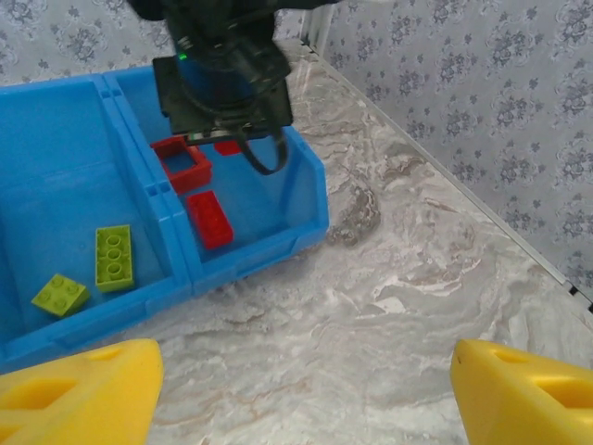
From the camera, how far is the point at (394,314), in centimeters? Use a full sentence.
Along the camera's viewing axis, the point at (394,314) is 40.3 centimeters out.
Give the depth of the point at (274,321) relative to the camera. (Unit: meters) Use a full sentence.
From the lens, the point at (274,321) is about 0.373 meters away.
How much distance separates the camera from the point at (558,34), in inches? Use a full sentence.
The distance from the camera to the point at (558,34) is 17.4 inches.
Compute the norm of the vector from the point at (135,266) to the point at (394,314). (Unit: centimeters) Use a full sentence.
The real-world distance between the point at (135,266) and the point at (394,314) is approximately 28.1 centimeters.
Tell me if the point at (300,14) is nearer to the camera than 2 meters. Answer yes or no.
yes
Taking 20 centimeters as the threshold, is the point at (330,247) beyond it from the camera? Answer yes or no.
yes
